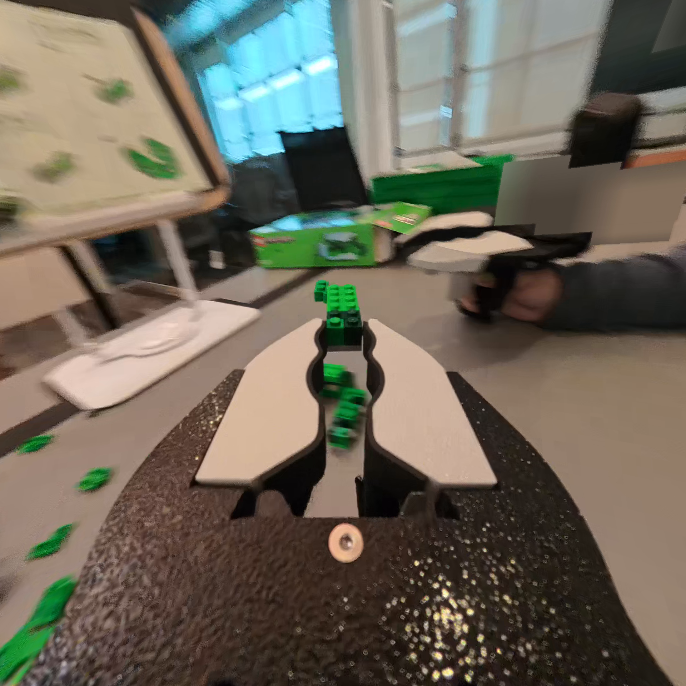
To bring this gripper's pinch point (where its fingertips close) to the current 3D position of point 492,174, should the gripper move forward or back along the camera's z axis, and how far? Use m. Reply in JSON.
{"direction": "forward", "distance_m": 0.401}

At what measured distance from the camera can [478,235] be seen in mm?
262

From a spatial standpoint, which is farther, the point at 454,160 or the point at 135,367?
the point at 454,160

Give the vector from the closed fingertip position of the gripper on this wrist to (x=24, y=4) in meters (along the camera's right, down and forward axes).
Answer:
(-0.294, -0.303, 0.121)

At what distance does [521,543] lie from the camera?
5.3 cm

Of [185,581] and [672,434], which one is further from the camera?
[672,434]

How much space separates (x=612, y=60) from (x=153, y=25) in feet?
9.162

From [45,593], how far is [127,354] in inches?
10.73

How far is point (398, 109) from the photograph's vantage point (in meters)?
3.846

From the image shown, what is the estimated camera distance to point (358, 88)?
3.602 meters

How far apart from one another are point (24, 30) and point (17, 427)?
1.220 feet

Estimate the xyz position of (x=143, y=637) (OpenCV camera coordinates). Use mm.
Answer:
(-27, 41, 40)

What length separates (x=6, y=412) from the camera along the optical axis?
12.20 inches

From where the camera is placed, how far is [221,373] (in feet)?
1.026

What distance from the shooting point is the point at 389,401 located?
0.083 m

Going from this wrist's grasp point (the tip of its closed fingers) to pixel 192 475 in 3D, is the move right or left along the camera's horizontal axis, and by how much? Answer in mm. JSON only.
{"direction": "left", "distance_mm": 33}

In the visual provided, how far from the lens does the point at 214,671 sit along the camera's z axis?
37 millimetres

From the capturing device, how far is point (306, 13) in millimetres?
3690

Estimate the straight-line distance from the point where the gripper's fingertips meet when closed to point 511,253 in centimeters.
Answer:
16.2

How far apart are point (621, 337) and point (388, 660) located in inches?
13.55

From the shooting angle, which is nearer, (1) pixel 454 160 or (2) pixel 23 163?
(2) pixel 23 163

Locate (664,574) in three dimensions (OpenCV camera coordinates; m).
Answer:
(0.144, 0.104, 0.129)

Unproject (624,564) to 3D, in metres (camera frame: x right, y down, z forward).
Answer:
(0.131, 0.103, 0.134)

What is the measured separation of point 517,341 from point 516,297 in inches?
1.71

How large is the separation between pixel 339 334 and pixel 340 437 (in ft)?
0.327

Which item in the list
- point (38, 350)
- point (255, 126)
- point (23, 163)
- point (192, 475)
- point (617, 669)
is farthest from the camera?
point (255, 126)

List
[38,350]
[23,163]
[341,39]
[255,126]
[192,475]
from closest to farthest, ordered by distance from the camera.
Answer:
1. [192,475]
2. [23,163]
3. [38,350]
4. [341,39]
5. [255,126]
